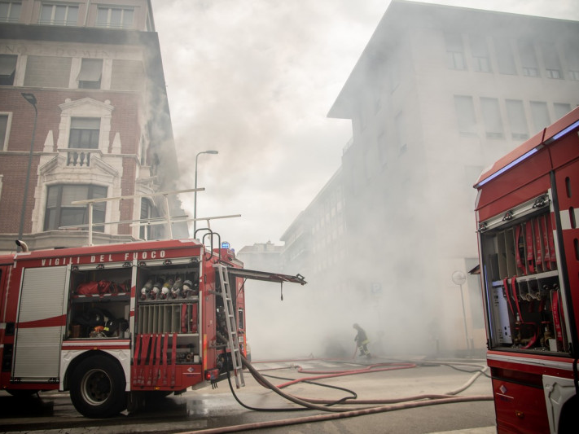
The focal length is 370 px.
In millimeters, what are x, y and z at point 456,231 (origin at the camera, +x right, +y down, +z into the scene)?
(5981, 527, 13472)

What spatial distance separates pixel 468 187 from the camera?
549 inches

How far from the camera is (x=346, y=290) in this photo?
1821cm

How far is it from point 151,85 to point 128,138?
295 cm

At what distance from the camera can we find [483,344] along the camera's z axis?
12658 millimetres

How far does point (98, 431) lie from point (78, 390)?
3.20ft

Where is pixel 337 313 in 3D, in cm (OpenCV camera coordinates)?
(227, 455, 1773)

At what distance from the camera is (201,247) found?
5.24 m

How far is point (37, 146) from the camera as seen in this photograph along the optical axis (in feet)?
48.0

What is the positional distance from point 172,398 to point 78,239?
9326 millimetres

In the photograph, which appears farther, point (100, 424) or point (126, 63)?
point (126, 63)

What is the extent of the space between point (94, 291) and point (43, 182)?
1120 cm

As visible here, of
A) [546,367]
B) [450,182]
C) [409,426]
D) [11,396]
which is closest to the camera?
[546,367]

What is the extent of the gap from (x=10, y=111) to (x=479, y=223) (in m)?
17.9

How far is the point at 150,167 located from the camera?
16.2 meters

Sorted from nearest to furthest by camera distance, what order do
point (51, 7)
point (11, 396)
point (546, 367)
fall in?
1. point (546, 367)
2. point (11, 396)
3. point (51, 7)

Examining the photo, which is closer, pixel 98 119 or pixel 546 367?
pixel 546 367

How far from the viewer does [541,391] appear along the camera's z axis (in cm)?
259

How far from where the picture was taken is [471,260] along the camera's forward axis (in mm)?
13432

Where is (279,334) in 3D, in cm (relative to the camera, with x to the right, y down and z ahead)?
(-52, 613, 1953)

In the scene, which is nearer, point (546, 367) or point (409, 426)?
point (546, 367)

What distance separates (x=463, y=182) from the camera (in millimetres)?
14026

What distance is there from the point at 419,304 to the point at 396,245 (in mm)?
2710
